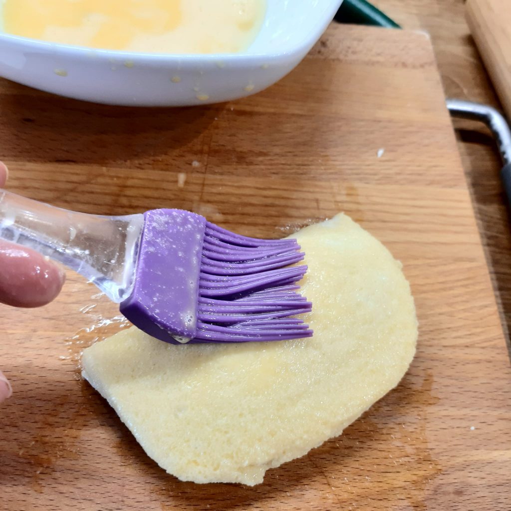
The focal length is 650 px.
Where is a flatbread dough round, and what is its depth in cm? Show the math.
Pixel: (268, 378)
Opposite edges: (135, 437), (411, 296)
Size in the image = √((411 − 135)² + (437 − 296)²) = 310 px
True size ≈ 9.6 cm
Depth = focal length × true size ÷ size in the image = 650 × 9.6 ÷ 310 = 20.1 cm
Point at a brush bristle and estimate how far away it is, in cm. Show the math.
Pixel: (250, 289)
Opposite edges: (206, 223), (288, 338)
Size in the image = √((288 − 206)² + (338 − 223)²) = 141 px
True size ≈ 4.4 cm
Depth = focal length × true size ÷ size in the image = 650 × 4.4 ÷ 141 = 20.3 cm
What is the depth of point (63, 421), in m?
0.200
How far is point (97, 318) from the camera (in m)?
0.216
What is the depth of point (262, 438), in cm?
19.2
